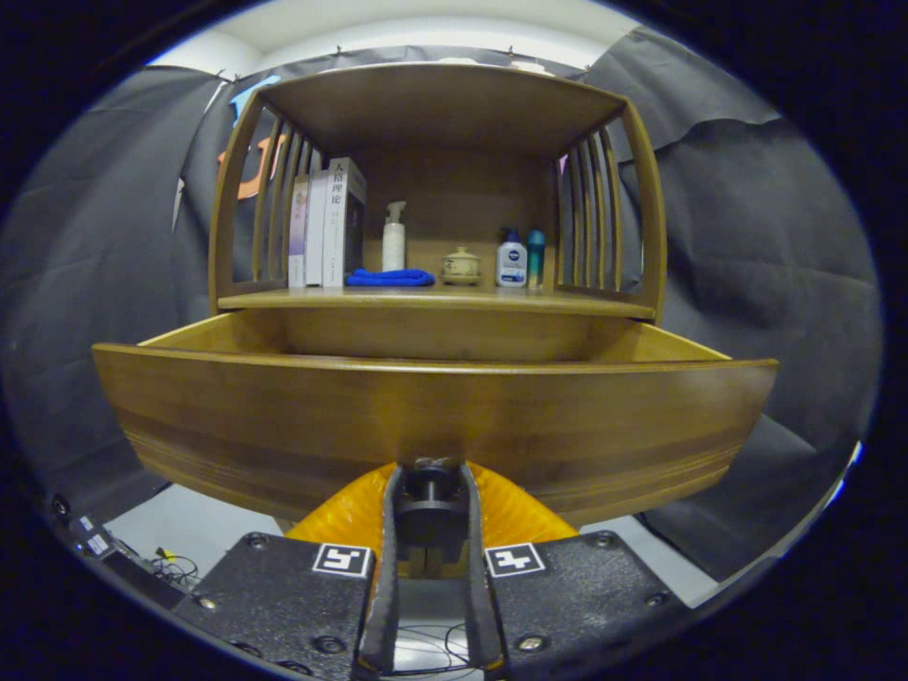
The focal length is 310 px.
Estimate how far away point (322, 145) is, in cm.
48.4
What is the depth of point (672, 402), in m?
0.14
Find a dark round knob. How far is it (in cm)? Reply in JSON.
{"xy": [430, 490], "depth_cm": 11.6}
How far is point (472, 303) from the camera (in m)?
0.30
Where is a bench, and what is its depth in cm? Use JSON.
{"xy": [437, 301], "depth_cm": 30.6}
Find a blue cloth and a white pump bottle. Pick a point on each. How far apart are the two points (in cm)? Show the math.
Blue cloth: at (390, 277), depth ≈ 49.2 cm
White pump bottle: at (393, 237), depth ≈ 56.7 cm
Offset in the image plane ≈ 11.5 cm
Depth offset = 56.7 - 49.2 = 7.5 cm
Total distance = √(offset in the image plane² + depth offset²) = √(11.5² + 7.5²) = 13.7 cm
